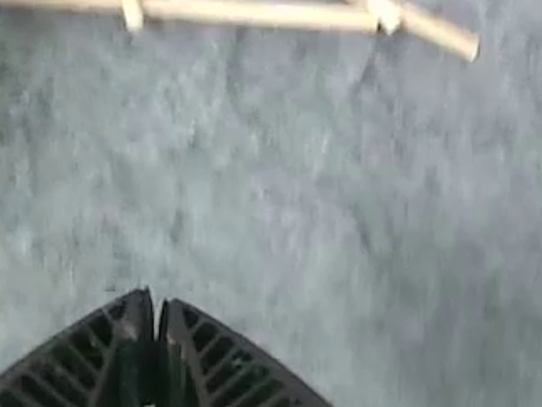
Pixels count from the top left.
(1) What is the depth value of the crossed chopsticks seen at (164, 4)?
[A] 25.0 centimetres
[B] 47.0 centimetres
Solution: A
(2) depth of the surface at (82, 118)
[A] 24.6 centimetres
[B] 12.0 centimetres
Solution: A
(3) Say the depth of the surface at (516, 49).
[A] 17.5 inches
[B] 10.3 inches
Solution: B
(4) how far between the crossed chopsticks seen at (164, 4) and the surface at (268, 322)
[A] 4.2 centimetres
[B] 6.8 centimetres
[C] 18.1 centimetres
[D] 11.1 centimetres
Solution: D
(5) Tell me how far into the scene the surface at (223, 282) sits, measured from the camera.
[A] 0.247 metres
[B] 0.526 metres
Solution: A
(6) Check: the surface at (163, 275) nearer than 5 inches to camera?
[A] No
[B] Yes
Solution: A
